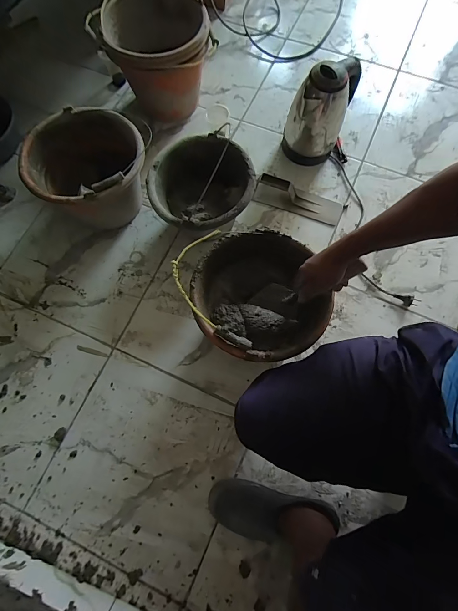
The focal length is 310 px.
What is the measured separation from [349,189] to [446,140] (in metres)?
0.35

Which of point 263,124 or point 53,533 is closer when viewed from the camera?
point 53,533

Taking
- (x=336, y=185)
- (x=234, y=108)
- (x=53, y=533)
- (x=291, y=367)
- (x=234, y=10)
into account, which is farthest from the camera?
(x=234, y=10)

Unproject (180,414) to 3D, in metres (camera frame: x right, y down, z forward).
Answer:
(-0.115, 0.260, 0.733)

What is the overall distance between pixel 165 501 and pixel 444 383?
23.71 inches

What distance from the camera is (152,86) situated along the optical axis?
86.2 cm

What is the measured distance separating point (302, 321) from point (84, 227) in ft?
2.23

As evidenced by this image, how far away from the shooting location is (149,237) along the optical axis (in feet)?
2.91

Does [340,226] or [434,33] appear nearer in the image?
[340,226]

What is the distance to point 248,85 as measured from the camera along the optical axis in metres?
1.05

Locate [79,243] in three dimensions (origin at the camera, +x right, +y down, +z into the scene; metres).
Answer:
(-0.426, -0.176, 0.873)

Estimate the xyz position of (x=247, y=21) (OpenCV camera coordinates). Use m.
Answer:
(0.070, -1.079, 1.160)

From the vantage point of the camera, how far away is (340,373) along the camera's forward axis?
0.51 meters

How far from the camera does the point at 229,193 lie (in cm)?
80.2

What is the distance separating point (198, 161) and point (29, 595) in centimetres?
97.3

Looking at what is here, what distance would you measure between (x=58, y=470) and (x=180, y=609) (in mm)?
390

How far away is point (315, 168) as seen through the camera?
961 millimetres

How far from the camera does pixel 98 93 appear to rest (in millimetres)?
1067

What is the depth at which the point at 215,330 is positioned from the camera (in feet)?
1.88

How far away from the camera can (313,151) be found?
2.953 ft

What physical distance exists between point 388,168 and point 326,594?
1.01 meters

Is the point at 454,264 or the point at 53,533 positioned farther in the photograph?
the point at 454,264

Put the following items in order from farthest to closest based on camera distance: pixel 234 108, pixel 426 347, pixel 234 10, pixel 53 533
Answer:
pixel 234 10 > pixel 234 108 > pixel 53 533 > pixel 426 347
